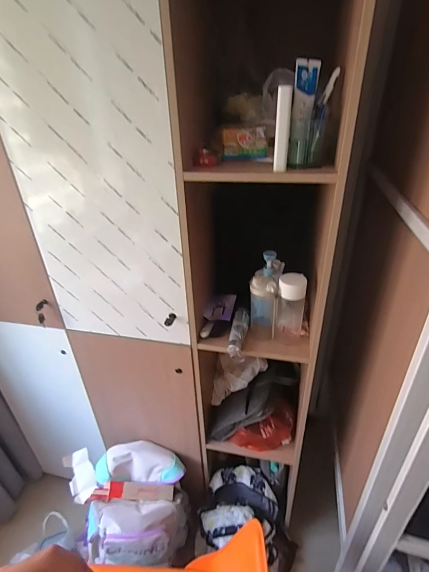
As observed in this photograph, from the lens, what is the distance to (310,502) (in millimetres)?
1691

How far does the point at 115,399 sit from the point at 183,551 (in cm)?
75.1

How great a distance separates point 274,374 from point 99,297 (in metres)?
0.68

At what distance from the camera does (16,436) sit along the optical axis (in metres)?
1.52

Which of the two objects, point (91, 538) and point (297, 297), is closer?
point (297, 297)

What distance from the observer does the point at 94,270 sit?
89.1cm

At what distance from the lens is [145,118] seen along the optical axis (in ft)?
2.17

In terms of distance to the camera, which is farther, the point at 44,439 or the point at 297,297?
the point at 44,439

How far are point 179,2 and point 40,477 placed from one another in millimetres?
1977

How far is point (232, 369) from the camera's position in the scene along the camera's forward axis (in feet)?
3.94

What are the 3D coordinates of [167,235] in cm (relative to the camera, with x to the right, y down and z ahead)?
(-11.7, -12.3, 78.1)

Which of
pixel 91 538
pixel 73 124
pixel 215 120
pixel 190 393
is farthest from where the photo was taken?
pixel 91 538

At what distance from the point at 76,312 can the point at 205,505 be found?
0.95 m

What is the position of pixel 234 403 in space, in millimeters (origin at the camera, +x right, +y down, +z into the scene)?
(73, 432, 1164)

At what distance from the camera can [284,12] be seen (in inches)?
30.68

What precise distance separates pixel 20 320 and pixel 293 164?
1304mm

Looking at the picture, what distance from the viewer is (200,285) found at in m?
0.88

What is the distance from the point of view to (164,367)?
1.02m

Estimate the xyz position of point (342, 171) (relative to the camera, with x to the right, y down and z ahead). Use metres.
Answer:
(0.250, -0.223, 0.619)

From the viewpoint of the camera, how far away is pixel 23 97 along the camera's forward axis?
0.70m

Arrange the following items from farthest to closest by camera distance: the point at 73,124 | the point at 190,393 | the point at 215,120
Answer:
the point at 190,393 → the point at 215,120 → the point at 73,124

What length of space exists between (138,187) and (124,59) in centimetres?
24.5

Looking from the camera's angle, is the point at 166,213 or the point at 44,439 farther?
the point at 44,439
